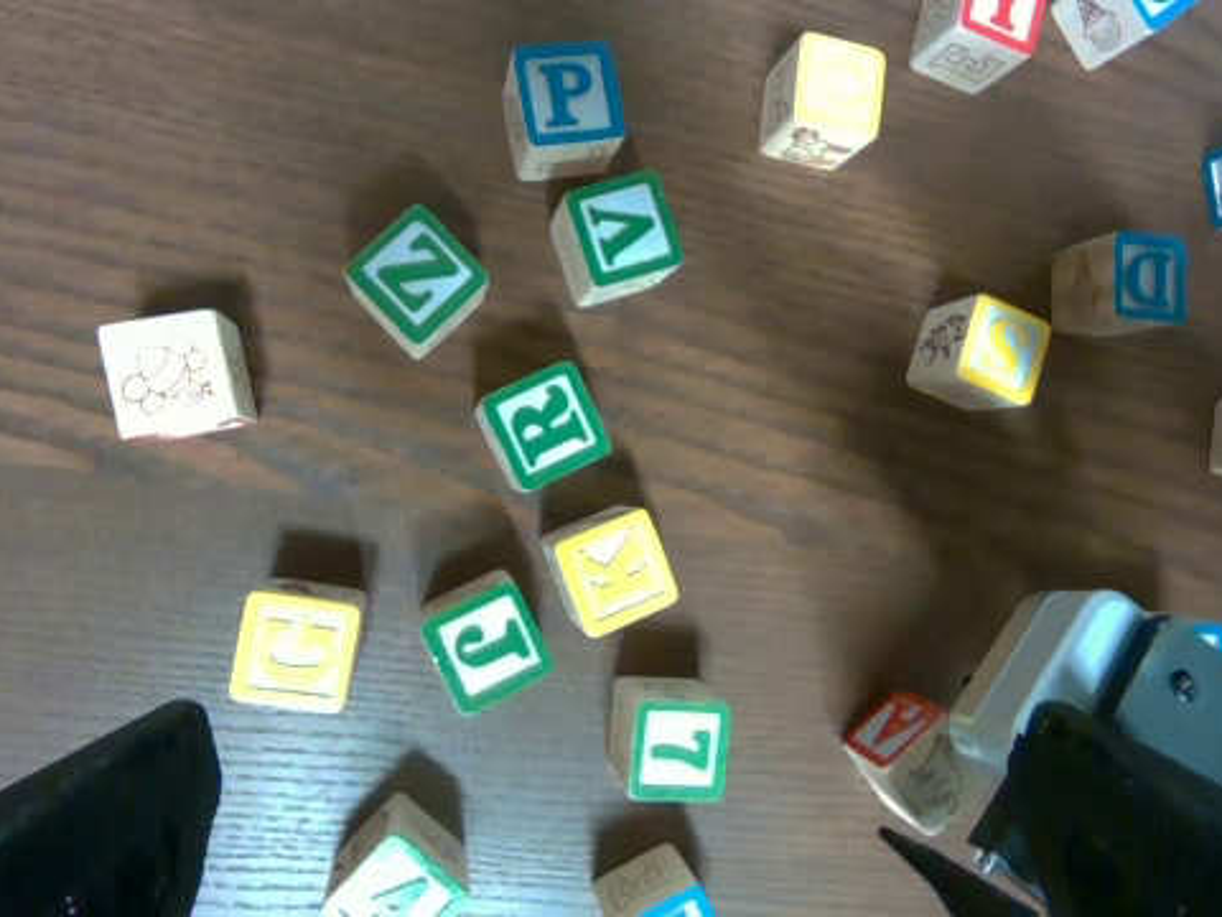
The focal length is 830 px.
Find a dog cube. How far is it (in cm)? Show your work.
Location: (171, 355)
Edge pixels: (165, 316), (188, 433)
Size in the image = sqrt((188 - 165)^2 + (433 - 316)^2) = 119 px
Actual size ≈ 3.2 cm
Depth = focal length * actual size / size in the image = 830 * 3.2 / 119 = 22.3 cm
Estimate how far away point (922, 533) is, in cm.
30.0
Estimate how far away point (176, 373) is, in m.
0.22
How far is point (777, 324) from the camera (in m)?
0.29
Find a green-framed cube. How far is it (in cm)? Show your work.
Location: (418, 281)
Edge pixels: (378, 239), (458, 324)
Size in the image = sqrt((458 - 378)^2 + (324 - 239)^2) = 117 px
Actual size ≈ 3.2 cm
Depth = focal length * actual size / size in the image = 830 * 3.2 / 117 = 22.7 cm
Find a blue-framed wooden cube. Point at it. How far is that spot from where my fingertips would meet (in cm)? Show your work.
Where the fingertips would meet: at (600, 752), depth ≈ 9.5 cm
Blue-framed wooden cube: at (561, 90), depth ≈ 24.3 cm
Ahead = object depth - fingertip depth = 24.3 - 9.5 = 14.8 cm
Right of the fingertips ≈ -1.3 cm
Down from the fingertips ≈ -14.2 cm
Total distance = sqrt(ahead^2 + right^2 + down^2) = sqrt(14.8^2 + (-1.3)^2 + (-14.2)^2) = 20.6 cm
